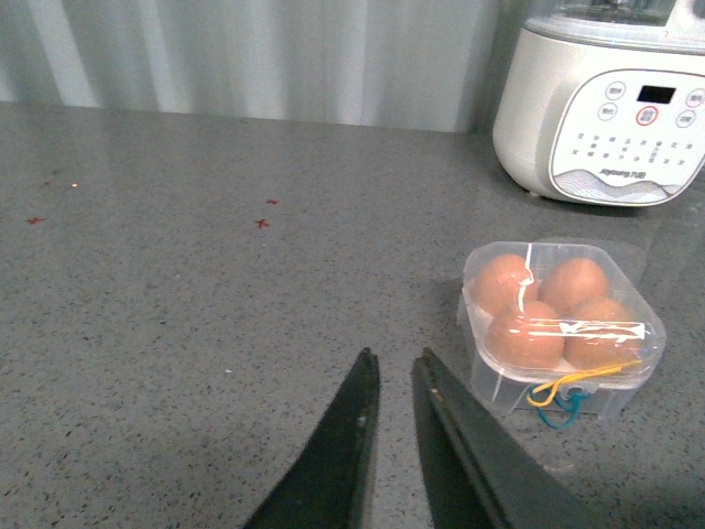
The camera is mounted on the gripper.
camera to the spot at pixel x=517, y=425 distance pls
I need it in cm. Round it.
Roughly 26 cm.

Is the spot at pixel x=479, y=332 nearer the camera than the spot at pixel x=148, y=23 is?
Yes.

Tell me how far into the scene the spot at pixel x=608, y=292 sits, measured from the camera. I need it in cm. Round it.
Roughly 27 cm.

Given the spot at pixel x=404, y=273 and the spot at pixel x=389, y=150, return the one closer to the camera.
The spot at pixel x=404, y=273.

